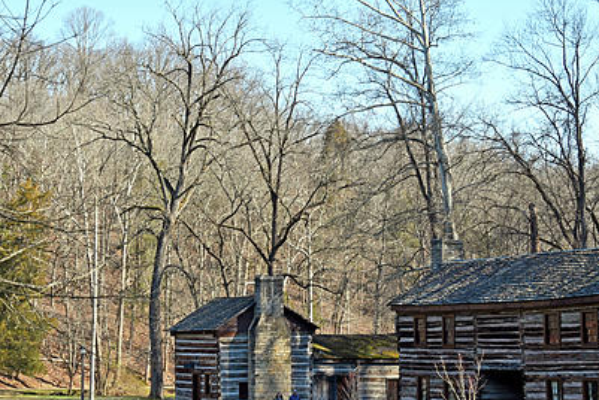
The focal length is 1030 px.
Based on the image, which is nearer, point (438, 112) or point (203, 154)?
point (438, 112)

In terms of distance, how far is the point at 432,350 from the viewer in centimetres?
4353

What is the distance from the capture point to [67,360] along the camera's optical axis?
7432cm

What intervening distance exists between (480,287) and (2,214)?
32.4 metres

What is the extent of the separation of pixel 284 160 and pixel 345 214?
1474cm

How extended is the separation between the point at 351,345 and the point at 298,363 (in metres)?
3.51

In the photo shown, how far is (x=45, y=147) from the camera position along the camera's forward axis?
6741 cm

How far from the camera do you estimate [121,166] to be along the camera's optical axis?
76.0m

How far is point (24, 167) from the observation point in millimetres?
14191

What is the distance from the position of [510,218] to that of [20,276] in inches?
1309

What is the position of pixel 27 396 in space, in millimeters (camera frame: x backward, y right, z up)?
(-63935, -17345, -12584)

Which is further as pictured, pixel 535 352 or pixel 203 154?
pixel 203 154

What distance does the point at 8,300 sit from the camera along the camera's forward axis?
14.3 m

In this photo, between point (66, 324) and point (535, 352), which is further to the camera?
point (66, 324)

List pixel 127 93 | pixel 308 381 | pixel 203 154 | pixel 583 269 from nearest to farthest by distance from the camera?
pixel 583 269, pixel 308 381, pixel 127 93, pixel 203 154

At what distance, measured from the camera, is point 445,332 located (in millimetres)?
43106

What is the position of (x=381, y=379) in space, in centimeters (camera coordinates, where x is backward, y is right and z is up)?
(-5162, 401, -894)

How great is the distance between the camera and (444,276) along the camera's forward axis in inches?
1810

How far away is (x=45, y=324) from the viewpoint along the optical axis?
59.2m

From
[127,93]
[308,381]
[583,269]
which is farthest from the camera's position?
[127,93]

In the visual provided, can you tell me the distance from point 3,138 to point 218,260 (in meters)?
56.8

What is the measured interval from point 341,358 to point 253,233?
2820 centimetres

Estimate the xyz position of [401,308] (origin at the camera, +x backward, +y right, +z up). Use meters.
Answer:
(-44.21, 4.23, -4.59)
